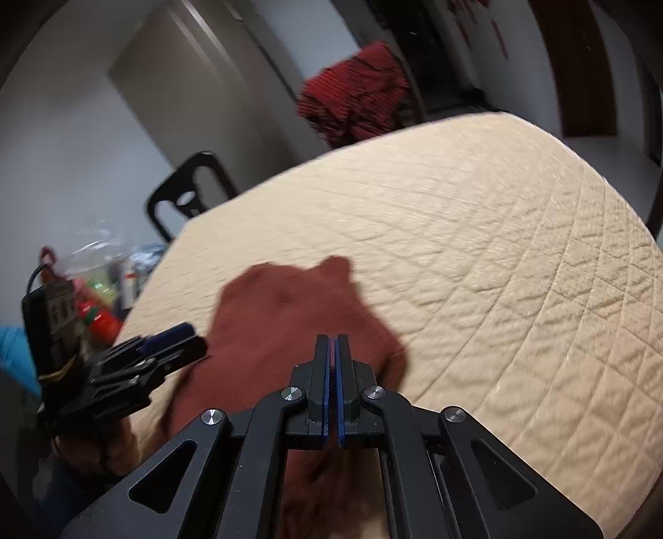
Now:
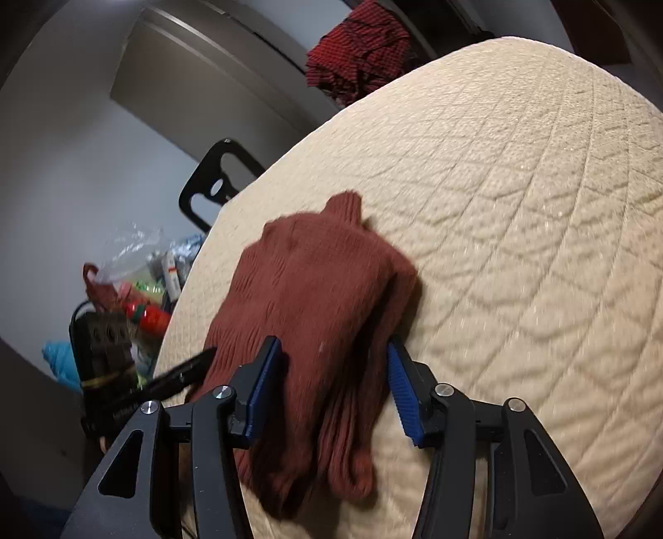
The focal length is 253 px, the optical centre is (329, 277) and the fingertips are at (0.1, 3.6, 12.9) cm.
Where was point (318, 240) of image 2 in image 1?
[312, 299]
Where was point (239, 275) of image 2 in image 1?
[222, 313]
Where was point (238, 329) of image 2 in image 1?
[222, 371]
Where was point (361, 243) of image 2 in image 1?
[356, 314]
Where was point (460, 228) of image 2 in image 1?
[443, 314]
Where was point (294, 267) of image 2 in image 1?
[288, 322]
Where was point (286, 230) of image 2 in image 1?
[277, 280]
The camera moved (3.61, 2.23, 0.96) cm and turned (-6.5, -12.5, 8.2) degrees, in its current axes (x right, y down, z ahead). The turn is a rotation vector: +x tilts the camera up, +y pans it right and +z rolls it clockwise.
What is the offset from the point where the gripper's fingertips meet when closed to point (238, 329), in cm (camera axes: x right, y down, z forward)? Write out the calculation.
Same point in image 1: (222, 371)
Lens distortion: large, but it mostly cancels out here
Corrected for the turn = (222, 371) rotated by (6.5, 12.5, -8.2) degrees = (296, 344)
Shift in x = 296 − 238 = 58 px
Pixels from centre = 296 − 329 = -33 px
Depth = (focal length × move right − pixels from centre × move ahead) ÷ shift = (253 × 3.61 − (-33) × 0.96) ÷ 58 = (913.33 − (-31.68)) ÷ 58 = 945.01 ÷ 58 = 16.3 cm
Right of the camera ≈ -6.2 cm
Down from the camera ≈ 3.5 cm
From the fingertips = (right, down, depth) − fingertips = (-6.2, 3.5, 16.3) − (0.1, 3.6, 12.9) = (-6.3, -0.1, 3.4) cm
Between the fingers? no
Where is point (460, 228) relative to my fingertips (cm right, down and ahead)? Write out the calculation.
Same point in image 1: (443, 314)
Lens distortion: large, but it mostly cancels out here
Corrected for the turn = (443, 314) rotated by (6.5, 12.5, -8.2) degrees = (519, 265)
Shift in x = 519 − 460 = 59 px
Pixels from centre = 519 − 329 = 190 px
Depth = (focal length × move right − pixels from centre × move ahead) ÷ shift = (253 × 3.61 − 190 × 0.96) ÷ 59 = (913.33 − 182.4) ÷ 59 = 730.93 ÷ 59 = 12.4 cm
Right of the camera ≈ 7.2 cm
Down from the camera ≈ -2.7 cm
From the fingertips = (right, down, depth) − fingertips = (7.2, -2.7, 12.4) − (0.1, 3.6, 12.9) = (7.1, -6.3, -0.5) cm
Between the fingers? no
